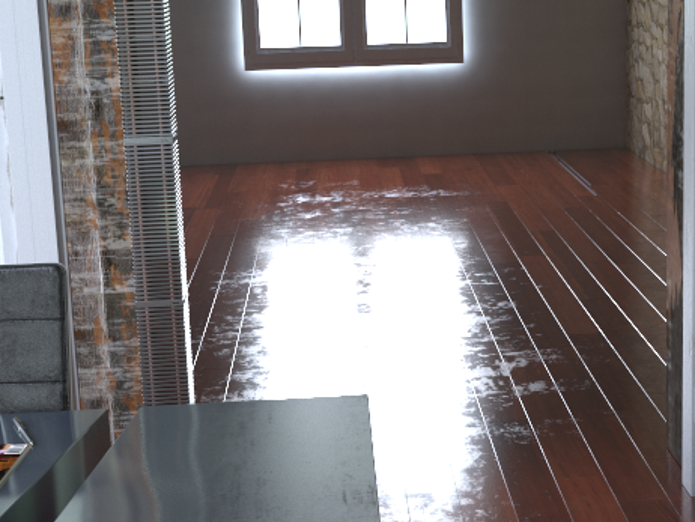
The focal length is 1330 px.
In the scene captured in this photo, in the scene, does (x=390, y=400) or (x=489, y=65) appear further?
(x=489, y=65)

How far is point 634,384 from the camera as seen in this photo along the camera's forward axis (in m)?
4.60

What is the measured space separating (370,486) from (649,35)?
7.29 metres

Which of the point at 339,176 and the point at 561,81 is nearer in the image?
the point at 339,176

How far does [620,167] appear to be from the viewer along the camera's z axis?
8959mm

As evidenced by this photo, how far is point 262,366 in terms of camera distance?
501cm

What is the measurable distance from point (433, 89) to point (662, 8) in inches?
74.2

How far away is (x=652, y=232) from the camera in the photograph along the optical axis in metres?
6.94

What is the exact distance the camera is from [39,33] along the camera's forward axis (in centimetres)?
312

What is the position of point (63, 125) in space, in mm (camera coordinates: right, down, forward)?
(-664, -320, 3174)

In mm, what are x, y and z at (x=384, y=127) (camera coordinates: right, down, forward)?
(273, -987, 9783)

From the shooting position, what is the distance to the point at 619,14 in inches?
378

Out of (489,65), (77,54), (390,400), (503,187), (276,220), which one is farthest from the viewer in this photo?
(489,65)

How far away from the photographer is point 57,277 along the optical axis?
269cm

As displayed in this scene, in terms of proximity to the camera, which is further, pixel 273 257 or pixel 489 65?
pixel 489 65

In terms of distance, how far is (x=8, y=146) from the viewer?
3.19 metres

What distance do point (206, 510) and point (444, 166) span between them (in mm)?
7333

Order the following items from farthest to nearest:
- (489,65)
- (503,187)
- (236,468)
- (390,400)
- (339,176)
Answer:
(489,65) > (339,176) > (503,187) > (390,400) > (236,468)

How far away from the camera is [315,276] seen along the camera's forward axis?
635cm

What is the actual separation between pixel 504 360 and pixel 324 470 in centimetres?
276

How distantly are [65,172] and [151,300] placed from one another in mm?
364

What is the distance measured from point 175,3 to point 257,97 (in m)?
0.88

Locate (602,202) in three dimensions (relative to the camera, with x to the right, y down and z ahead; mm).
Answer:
(1510, -347, 7801)
